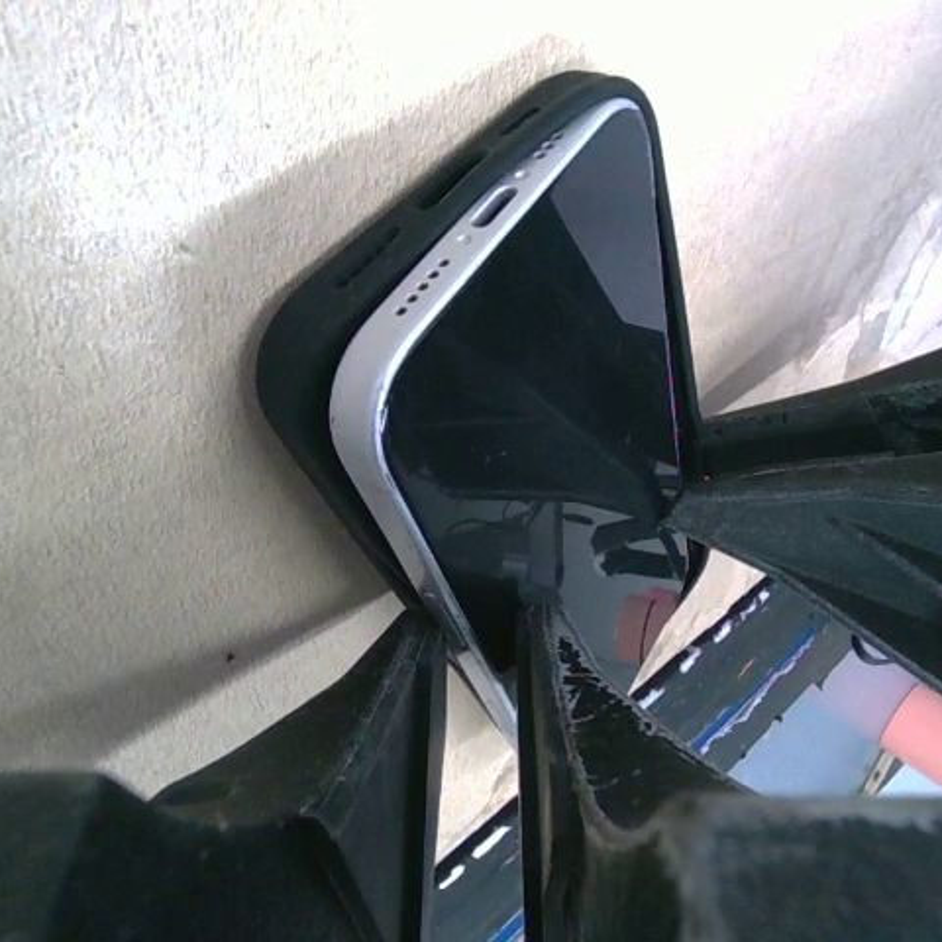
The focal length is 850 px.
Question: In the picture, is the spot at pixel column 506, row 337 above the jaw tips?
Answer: yes

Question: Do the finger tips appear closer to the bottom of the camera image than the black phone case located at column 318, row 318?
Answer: yes

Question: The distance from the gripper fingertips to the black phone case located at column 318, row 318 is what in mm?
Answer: 64

